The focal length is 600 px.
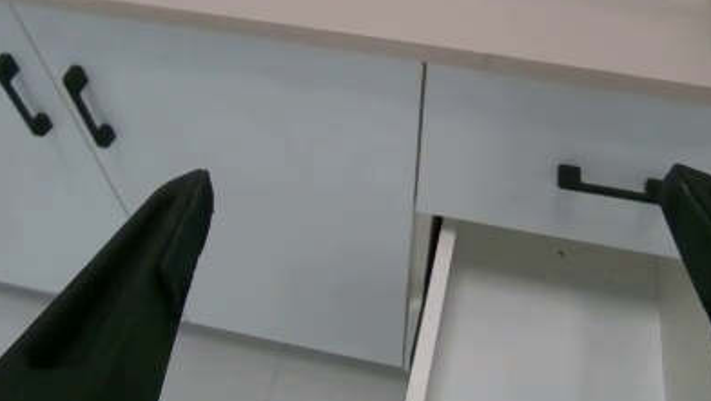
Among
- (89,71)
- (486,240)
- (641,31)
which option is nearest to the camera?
(641,31)

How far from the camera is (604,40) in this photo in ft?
1.452

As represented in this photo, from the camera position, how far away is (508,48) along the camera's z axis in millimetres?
440

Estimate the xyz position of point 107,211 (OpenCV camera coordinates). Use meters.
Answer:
(-0.316, 0.015, 0.782)

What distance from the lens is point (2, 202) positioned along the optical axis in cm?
84.1

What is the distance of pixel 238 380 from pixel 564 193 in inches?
27.25

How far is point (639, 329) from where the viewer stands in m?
0.694

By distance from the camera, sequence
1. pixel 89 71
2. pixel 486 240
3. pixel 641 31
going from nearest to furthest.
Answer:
pixel 641 31
pixel 89 71
pixel 486 240

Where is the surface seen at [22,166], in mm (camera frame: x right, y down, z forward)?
(-407, -41, 756)

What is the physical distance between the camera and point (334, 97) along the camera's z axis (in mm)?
527

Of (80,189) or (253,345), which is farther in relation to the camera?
(253,345)

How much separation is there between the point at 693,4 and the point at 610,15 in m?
0.079

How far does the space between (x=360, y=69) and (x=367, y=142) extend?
0.277ft

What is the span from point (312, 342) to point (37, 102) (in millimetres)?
491

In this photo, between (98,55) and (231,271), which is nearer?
(98,55)

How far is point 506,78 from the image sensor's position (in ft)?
1.507

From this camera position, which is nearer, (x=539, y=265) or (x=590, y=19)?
(x=590, y=19)

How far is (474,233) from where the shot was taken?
2.554ft

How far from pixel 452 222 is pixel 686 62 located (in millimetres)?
284

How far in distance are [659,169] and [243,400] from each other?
76.6 centimetres

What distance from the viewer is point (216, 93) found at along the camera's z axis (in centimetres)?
56.6

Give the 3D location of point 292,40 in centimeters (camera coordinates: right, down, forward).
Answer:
(-4.8, -12.7, 48.1)

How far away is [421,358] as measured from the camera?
65.8cm
